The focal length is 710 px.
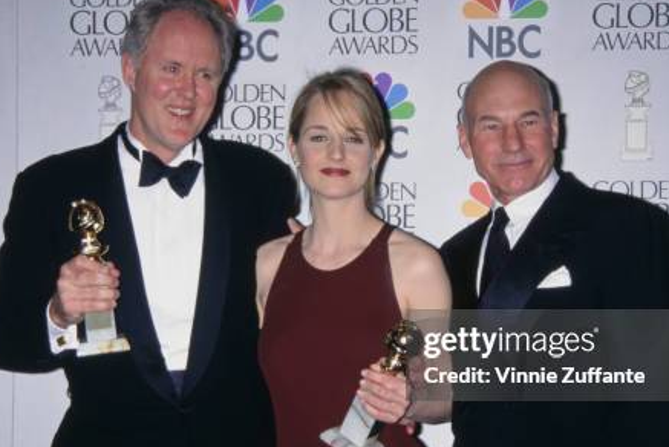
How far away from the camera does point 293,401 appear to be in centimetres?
232

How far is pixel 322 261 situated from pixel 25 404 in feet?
6.65

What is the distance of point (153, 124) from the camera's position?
2.42m

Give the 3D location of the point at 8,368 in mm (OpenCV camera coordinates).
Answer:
(-1052, 466, 2242)

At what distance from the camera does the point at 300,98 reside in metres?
2.50

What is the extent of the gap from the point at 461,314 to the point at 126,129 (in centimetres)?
135

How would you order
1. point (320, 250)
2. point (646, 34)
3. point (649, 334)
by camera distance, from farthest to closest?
point (646, 34) > point (320, 250) > point (649, 334)

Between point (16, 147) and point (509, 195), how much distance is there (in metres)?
2.51

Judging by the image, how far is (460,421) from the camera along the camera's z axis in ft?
7.56

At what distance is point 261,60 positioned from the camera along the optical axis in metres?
3.54

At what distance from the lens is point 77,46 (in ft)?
11.7

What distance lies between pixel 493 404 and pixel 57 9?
2865 millimetres

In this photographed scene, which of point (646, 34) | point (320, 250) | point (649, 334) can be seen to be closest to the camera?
point (649, 334)

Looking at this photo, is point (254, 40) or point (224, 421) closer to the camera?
point (224, 421)

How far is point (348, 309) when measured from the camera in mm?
2349

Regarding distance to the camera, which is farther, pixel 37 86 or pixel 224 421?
pixel 37 86

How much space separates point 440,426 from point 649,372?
1.53 meters

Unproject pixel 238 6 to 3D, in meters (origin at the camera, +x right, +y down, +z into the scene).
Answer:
(-0.48, -1.07, 3.54)

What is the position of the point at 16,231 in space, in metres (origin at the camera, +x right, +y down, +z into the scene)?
(-1.06, 0.03, 2.34)

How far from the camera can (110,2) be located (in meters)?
3.56

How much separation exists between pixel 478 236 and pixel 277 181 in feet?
2.59

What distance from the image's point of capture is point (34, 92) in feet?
11.7

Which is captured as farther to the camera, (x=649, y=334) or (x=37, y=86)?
(x=37, y=86)
